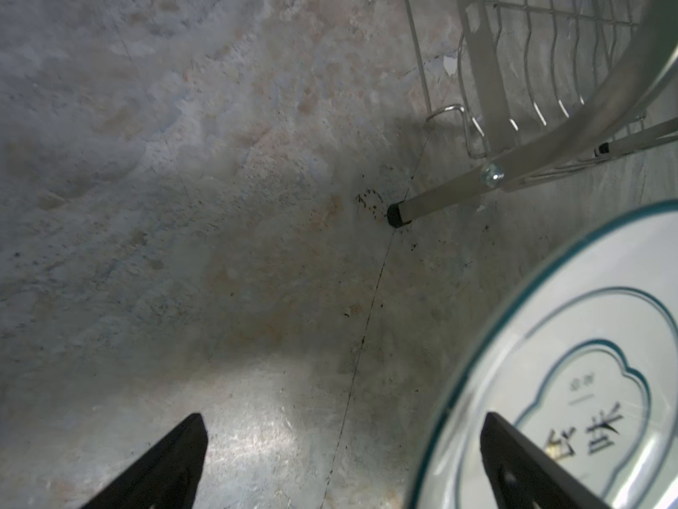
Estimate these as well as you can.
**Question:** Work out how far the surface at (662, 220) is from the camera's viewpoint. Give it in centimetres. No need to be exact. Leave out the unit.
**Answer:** 10

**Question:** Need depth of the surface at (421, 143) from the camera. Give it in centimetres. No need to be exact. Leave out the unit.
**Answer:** 22

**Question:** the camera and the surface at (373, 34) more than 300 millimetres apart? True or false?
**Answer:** False.

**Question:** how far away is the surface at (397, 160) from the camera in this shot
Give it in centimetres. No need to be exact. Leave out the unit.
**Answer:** 20

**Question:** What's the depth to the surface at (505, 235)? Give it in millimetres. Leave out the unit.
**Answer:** 250

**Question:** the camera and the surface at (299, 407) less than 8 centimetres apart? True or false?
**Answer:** False.

